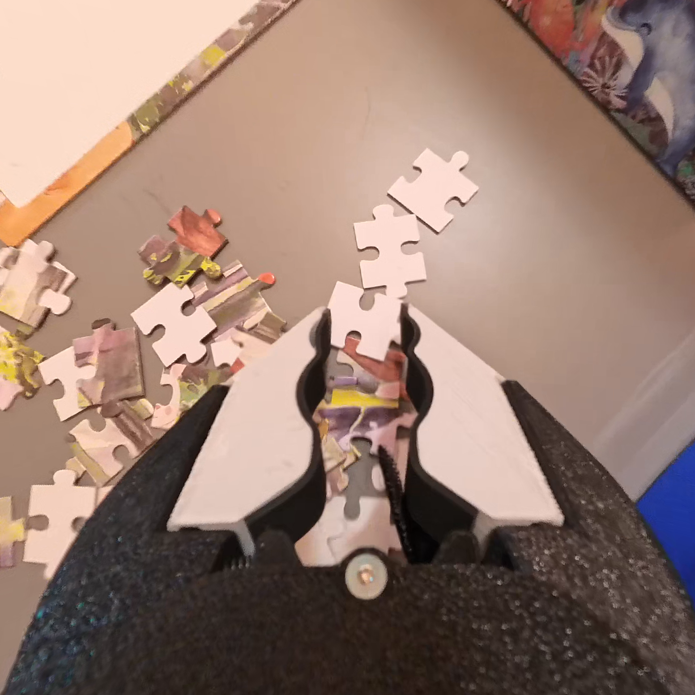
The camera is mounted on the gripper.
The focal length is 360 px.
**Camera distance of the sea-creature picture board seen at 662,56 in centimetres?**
14.6 cm.

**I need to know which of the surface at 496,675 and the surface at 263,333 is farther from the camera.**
The surface at 263,333.

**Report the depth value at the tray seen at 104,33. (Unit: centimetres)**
21.2 cm.

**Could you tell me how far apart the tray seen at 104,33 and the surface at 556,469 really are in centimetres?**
30.2 cm.

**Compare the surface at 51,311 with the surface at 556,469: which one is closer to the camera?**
The surface at 556,469.

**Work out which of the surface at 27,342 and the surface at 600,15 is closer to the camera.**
The surface at 600,15.

